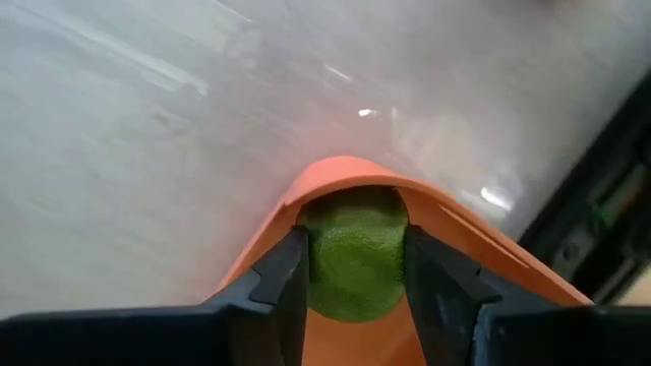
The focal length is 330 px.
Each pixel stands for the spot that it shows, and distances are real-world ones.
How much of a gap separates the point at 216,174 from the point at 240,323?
0.14 metres

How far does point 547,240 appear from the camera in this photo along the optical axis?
0.19m

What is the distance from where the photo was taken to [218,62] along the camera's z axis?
0.15m

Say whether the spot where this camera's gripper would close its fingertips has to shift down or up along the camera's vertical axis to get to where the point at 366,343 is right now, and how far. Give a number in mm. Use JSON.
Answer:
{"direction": "down", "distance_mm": 79}

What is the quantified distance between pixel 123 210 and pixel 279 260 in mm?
135

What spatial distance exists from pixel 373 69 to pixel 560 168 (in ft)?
0.42

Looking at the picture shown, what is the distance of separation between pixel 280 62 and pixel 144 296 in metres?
0.15

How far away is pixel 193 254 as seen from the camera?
7.29 inches

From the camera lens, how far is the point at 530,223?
202 millimetres

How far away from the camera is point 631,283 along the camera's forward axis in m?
0.20

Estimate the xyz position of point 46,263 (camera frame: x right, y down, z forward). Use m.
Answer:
(-0.155, 0.043, 0.177)

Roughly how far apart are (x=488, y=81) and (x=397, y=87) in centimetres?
4.9

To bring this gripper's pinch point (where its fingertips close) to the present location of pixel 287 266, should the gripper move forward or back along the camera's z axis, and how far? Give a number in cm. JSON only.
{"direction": "back", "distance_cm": 3.4}

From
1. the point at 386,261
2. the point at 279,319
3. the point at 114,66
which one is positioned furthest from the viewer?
the point at 114,66

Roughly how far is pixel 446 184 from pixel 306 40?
0.11 m

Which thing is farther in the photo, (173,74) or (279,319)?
(173,74)

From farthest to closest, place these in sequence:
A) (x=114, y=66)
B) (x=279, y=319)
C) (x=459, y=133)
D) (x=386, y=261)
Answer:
(x=459, y=133)
(x=114, y=66)
(x=386, y=261)
(x=279, y=319)

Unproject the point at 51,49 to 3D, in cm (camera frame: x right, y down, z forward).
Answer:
(-12.3, -5.9, 14.4)

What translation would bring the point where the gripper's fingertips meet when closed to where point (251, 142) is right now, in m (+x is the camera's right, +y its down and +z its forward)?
(-0.051, -0.039, 0.059)

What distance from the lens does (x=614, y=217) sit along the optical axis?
0.19 metres

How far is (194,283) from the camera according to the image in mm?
191

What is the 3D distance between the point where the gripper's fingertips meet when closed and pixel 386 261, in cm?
1.4

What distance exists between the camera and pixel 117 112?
0.510ft

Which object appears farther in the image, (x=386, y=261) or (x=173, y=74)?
(x=173, y=74)

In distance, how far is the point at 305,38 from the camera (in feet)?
0.51

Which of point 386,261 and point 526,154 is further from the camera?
point 526,154

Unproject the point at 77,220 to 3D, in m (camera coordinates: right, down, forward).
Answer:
(-0.133, 0.019, 0.171)
